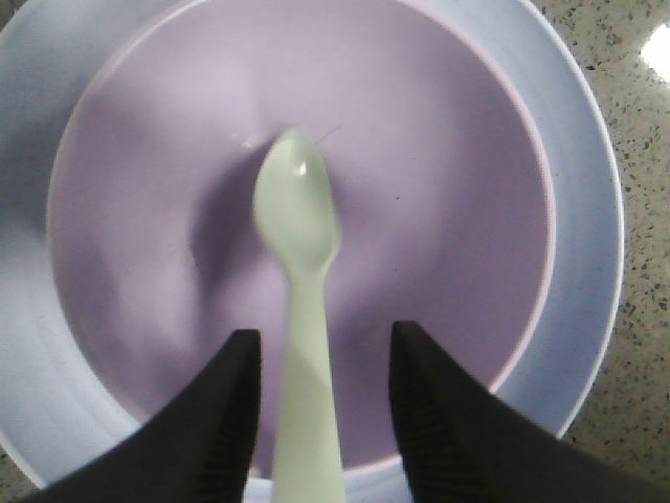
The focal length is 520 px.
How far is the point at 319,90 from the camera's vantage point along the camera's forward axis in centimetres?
16.6

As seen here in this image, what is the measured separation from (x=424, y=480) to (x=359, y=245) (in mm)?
98

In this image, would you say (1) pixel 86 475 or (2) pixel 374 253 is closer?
(1) pixel 86 475

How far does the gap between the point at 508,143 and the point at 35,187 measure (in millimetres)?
148

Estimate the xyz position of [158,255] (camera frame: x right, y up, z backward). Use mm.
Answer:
(-50, -8, -154)

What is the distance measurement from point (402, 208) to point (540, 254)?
0.157 ft

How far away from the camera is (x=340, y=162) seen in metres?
0.176

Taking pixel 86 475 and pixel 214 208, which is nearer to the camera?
pixel 86 475

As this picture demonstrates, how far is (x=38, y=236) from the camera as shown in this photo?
0.164 metres

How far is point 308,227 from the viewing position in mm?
169

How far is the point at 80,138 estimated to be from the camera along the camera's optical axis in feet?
0.426

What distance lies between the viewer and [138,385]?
0.435 ft

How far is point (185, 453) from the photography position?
0.069 metres

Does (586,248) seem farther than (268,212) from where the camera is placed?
Yes

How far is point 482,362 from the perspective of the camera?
0.156 metres

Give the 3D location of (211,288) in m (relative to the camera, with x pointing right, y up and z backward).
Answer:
(-0.038, -0.020, -0.172)
